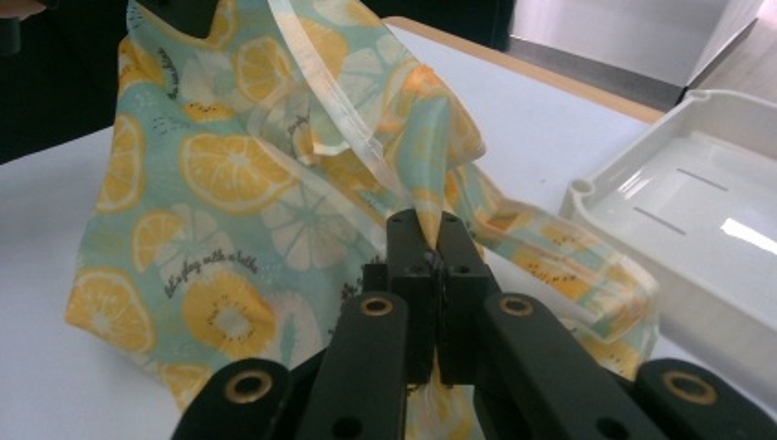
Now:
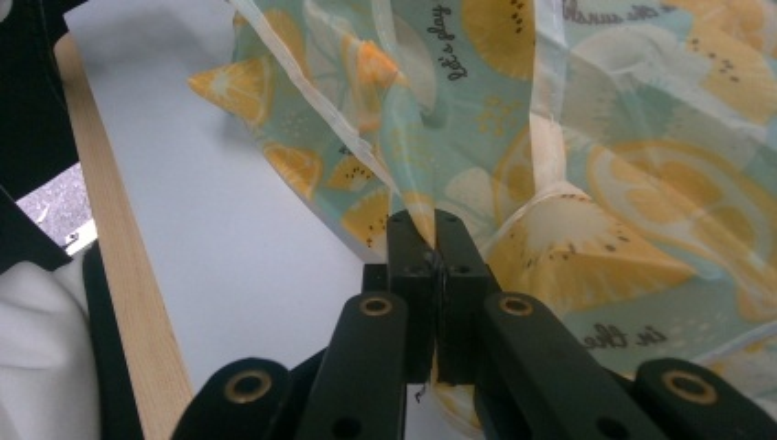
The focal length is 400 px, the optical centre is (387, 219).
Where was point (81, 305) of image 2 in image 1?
out of view
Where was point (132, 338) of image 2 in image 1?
out of view
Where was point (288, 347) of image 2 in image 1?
out of view
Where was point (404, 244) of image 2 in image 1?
on the gripper
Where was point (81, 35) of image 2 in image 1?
out of view
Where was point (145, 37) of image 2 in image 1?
[44, 224]
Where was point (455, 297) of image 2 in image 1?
on the gripper
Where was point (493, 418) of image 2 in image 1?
on the gripper
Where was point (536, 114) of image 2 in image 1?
hidden
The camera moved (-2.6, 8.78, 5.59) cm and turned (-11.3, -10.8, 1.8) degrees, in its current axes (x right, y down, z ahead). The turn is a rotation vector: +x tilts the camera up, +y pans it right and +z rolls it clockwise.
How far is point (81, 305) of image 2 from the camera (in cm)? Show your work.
Same point in image 1: out of view, so can't triangulate
Depth ≈ 28.0 cm
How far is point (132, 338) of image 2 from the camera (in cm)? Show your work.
Same point in image 1: out of view, so can't triangulate
Depth ≈ 18.7 cm
